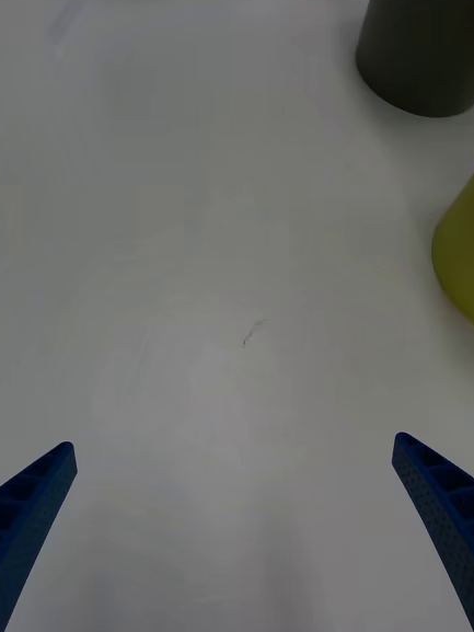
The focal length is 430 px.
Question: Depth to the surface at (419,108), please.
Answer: 0.493 m

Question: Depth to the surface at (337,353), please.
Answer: 0.363 m

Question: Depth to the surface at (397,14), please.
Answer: 0.428 m

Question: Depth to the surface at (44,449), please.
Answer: 0.299 m

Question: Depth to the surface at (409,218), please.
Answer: 0.437 m

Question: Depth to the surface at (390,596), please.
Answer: 0.293 m

